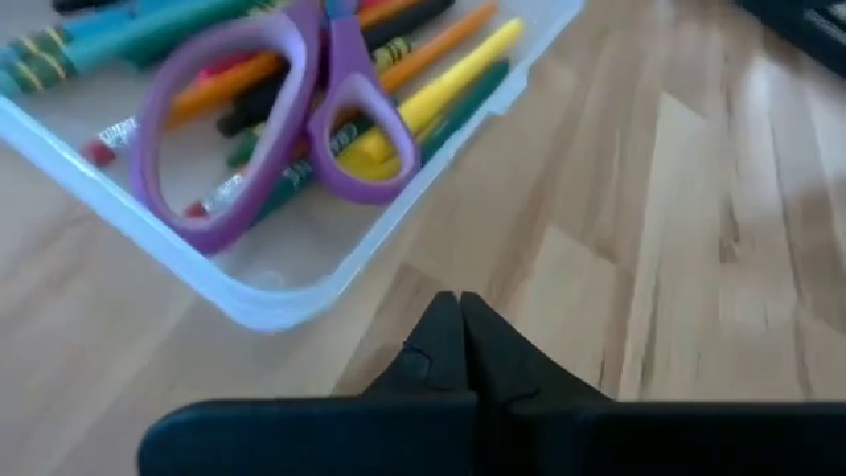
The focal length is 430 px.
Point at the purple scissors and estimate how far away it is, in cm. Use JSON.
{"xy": [283, 32], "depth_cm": 14.1}
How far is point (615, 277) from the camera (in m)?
0.180
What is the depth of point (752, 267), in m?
0.219
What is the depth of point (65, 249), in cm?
11.1
